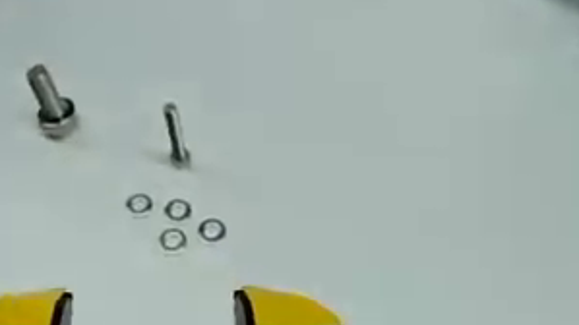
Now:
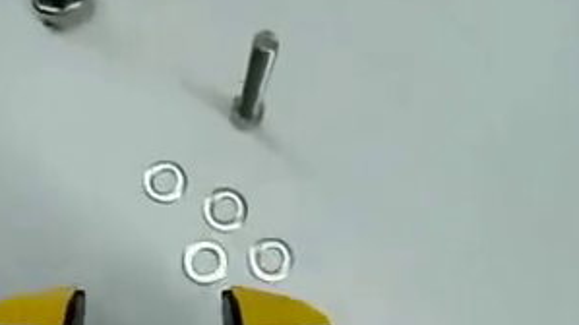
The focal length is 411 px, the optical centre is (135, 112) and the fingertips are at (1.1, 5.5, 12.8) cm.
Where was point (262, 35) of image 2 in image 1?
[167, 103]
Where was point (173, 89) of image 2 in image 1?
[134, 157]
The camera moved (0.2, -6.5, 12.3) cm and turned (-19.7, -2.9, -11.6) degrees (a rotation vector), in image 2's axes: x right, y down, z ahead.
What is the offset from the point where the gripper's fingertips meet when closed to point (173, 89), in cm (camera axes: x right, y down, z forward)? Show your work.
Same point in image 1: (134, 157)
Lens distortion: small
Without the rotation = (134, 157) rotated by (19.7, 2.9, 11.6) degrees = (160, 16)
Shift in y = 16 - 89 = -73 px
Pixels from centre = 16 - 112 = -96 px
Depth = (focal length · move down - pixels from centre · move ahead) / shift = (411 · (-6.5) - (-96) · 12.3) / (-73) = (-2671.5 - (-1180.8)) / (-73) = -1490.7 / (-73) = 20.4 cm
Right of the camera = (x - centre x) · depth / focal length = (173 - 135) · 20.4 / 411 = 1.9 cm
Down from the camera = (y - centre y) · depth / focal length = (89 - 112) · 20.4 / 411 = -1.1 cm
Offset = (right, down, depth) - fingertips = (1.9, -1.1, 20.4) - (1.1, 5.5, 12.8) = (0.8, -6.6, 7.6) cm
Between the fingers? no
